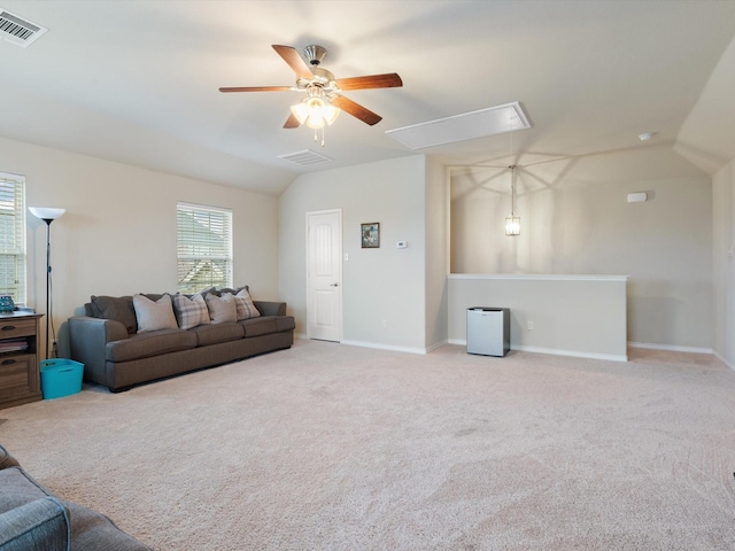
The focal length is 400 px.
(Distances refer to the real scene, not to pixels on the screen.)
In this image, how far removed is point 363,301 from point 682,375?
13.1 feet

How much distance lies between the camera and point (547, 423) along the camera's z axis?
3.07 meters

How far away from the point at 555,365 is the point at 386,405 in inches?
99.6

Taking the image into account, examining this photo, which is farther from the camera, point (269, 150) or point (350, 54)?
point (269, 150)

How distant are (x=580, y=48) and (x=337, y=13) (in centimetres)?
172

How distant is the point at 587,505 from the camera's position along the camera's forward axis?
202 centimetres

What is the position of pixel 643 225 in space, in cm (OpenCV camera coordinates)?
(413, -75, 598)

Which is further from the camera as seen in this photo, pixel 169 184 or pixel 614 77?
pixel 169 184

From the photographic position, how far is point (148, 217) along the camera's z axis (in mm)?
5238

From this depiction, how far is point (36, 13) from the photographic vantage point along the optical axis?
2432 mm

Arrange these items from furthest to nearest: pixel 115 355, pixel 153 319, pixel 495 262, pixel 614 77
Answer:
pixel 495 262 > pixel 153 319 > pixel 115 355 > pixel 614 77

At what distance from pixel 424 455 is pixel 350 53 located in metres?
2.82

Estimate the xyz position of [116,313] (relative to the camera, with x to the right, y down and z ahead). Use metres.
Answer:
(-2.78, 0.43, 4.42)

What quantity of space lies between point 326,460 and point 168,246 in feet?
13.6

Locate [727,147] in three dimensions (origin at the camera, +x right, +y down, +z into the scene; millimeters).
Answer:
(3844, -1367, 4266)

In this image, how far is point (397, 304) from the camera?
5.79 meters

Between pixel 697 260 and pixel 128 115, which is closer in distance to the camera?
pixel 128 115

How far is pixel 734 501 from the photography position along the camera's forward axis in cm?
206

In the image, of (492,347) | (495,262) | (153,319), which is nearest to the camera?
(153,319)

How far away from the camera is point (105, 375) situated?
12.8ft

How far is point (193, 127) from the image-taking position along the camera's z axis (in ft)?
14.6

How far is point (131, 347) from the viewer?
12.9 ft

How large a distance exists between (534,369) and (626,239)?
9.64 ft
